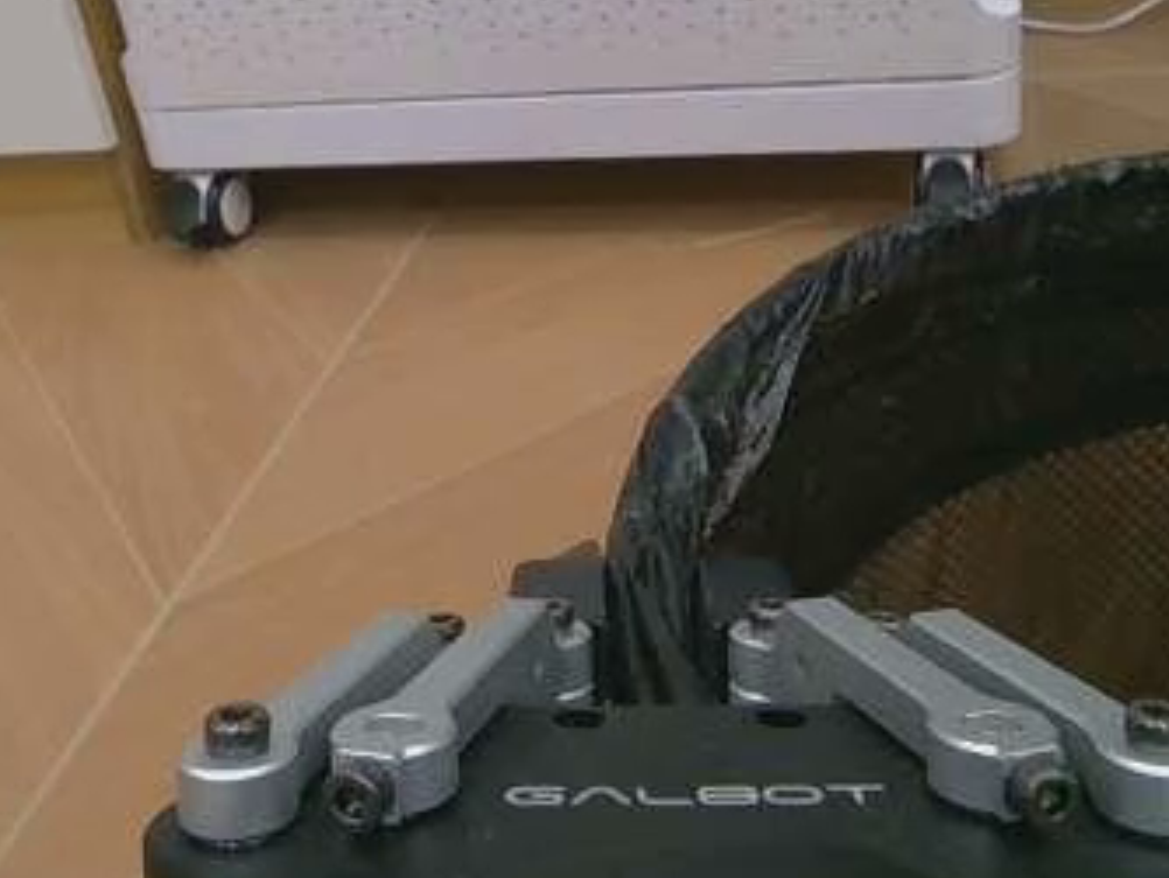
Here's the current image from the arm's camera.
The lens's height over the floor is 393 millimeters.
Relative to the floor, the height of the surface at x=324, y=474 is 0 millimeters.
